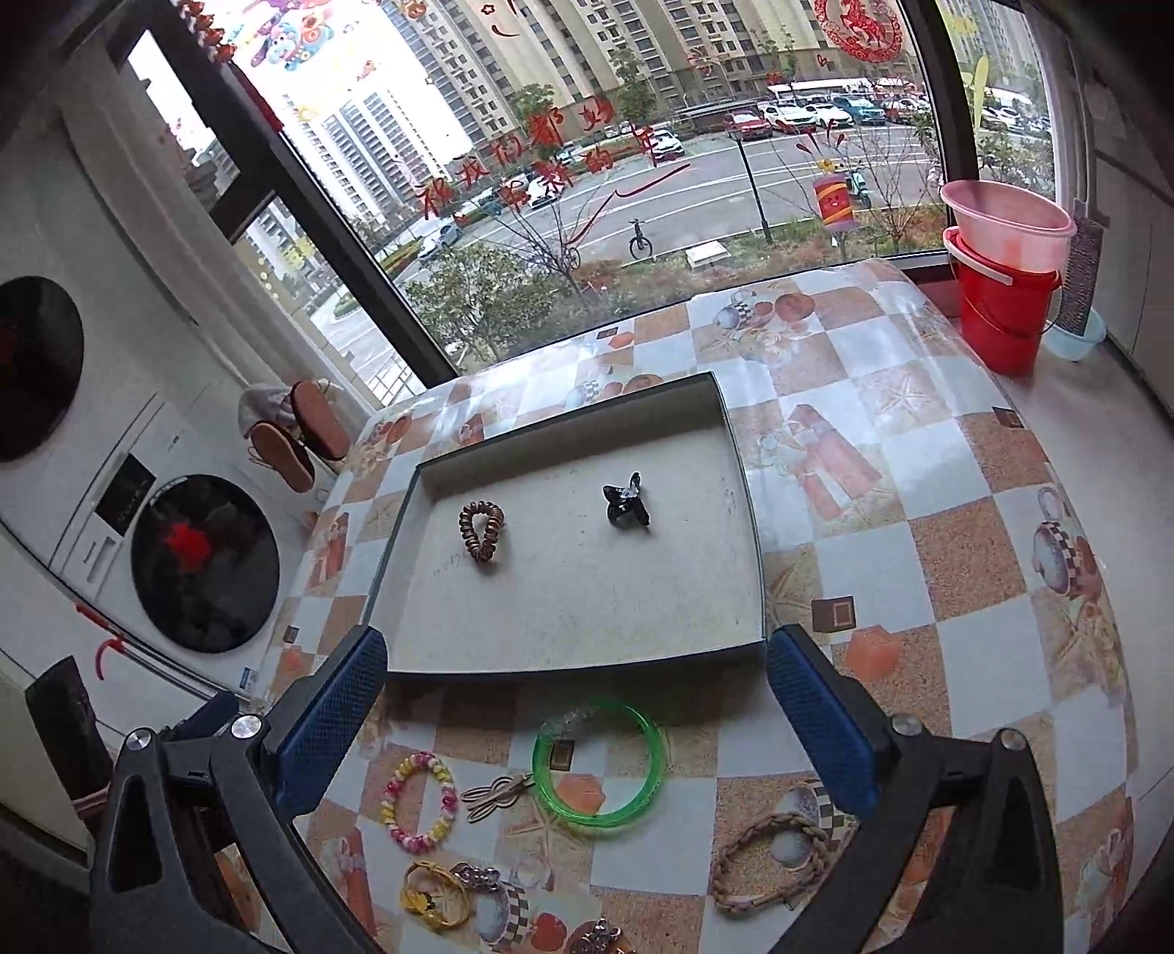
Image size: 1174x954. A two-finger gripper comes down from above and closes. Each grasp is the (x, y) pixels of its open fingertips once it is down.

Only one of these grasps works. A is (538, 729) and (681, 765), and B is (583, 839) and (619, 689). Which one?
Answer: A

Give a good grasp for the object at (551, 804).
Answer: [[537, 797], [668, 718]]

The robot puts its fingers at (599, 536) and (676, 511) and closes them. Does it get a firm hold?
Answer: No

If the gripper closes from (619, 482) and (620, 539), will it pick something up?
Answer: Yes

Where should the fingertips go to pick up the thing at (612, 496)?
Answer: [[594, 516], [659, 495]]

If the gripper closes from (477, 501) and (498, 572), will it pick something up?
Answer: Yes

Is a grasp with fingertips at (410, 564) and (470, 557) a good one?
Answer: No

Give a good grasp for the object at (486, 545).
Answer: [[460, 549], [517, 516]]

